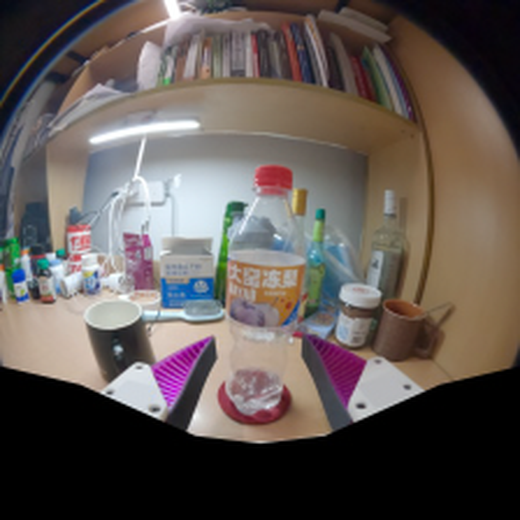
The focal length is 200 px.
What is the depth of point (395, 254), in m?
0.360
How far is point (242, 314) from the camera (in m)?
0.146
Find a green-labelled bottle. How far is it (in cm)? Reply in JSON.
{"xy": [314, 256], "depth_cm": 41.1}
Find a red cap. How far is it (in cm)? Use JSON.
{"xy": [275, 175], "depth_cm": 14.8}
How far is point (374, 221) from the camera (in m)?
0.514
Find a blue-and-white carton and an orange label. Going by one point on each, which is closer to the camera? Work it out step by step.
Blue-and-white carton: pixel (186, 263), depth ≈ 43.9 cm
Orange label: pixel (256, 295), depth ≈ 14.0 cm
Depths: 14.0 < 43.9
Answer: orange label
